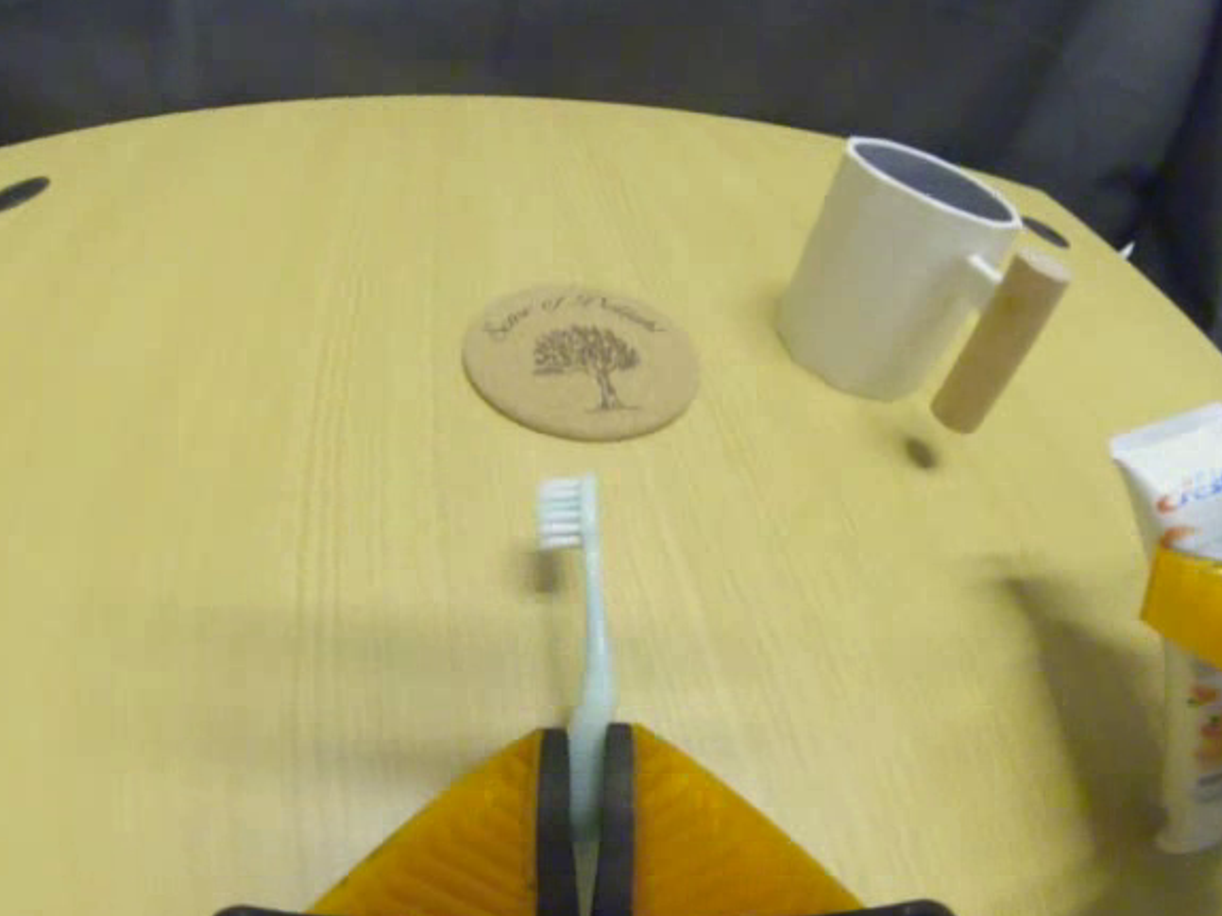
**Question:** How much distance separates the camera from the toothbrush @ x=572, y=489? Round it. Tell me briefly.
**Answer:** 18 centimeters.

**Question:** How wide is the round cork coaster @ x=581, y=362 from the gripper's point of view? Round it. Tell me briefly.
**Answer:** It's about 9 centimeters across.

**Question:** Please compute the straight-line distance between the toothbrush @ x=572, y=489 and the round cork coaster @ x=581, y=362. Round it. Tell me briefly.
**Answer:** Around 10 centimeters, point to point.

